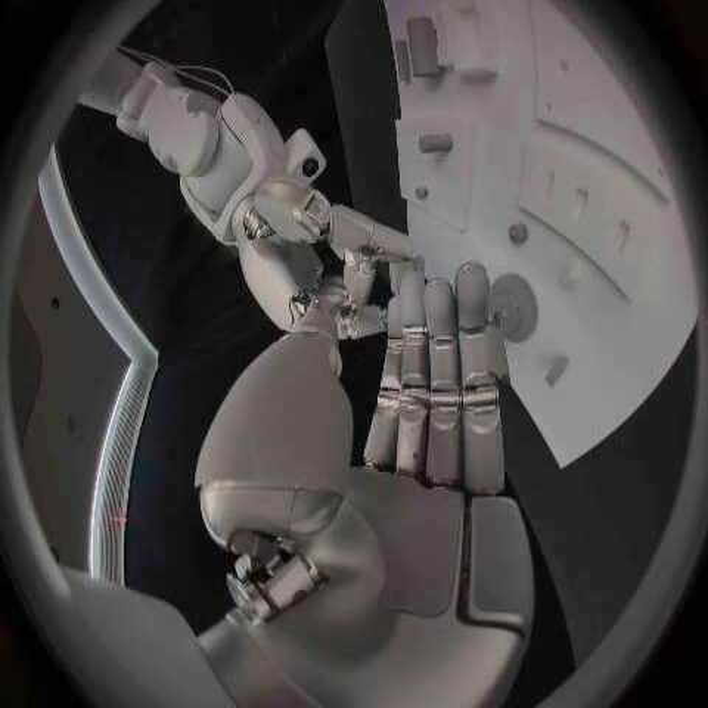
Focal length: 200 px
the spot at (241, 339) depth ... 104.3 cm.
direct distance the spot at (201, 328)–the spot at (241, 339) ... 51.7 cm.
camera depth of the spot at (508, 210) ... 14.0 cm.
